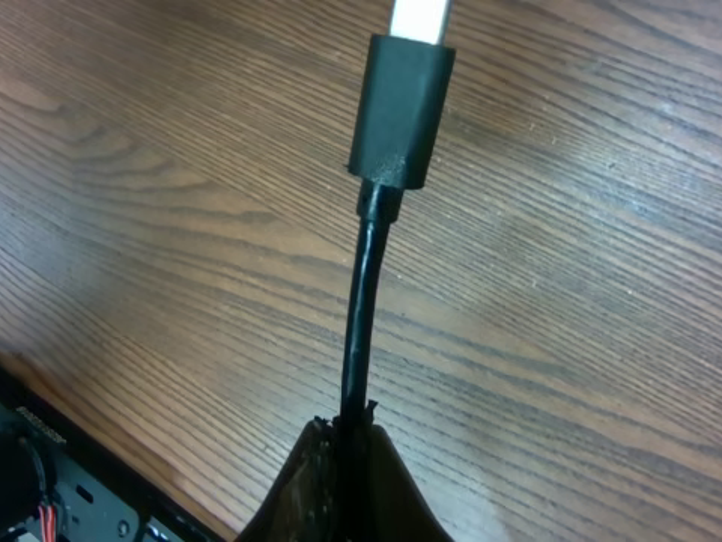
### Estimate the distance between the camera and the connector seen at 402,106. Give it in cm.
8.0

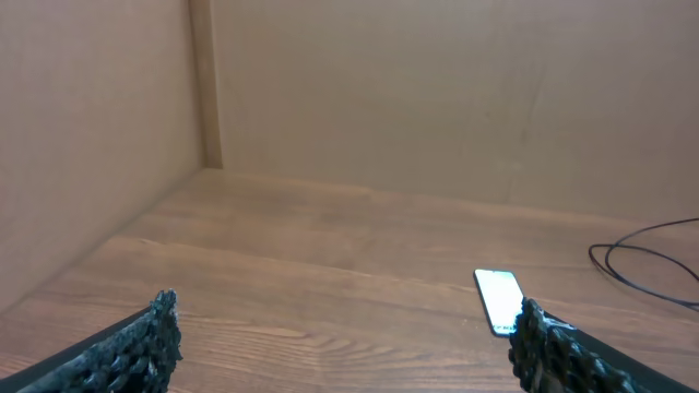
### Estimate the distance between the camera and the spot at pixel 611,286. Give it in cm.
67.4

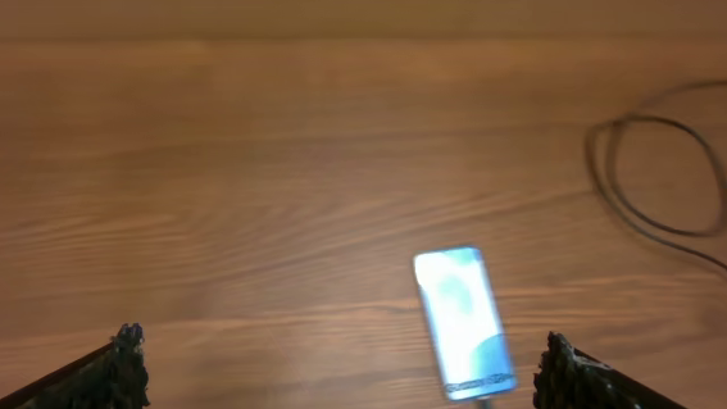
### Estimate the distance between the camera and the phone seen at 464,322. Give it in cm.
45.7

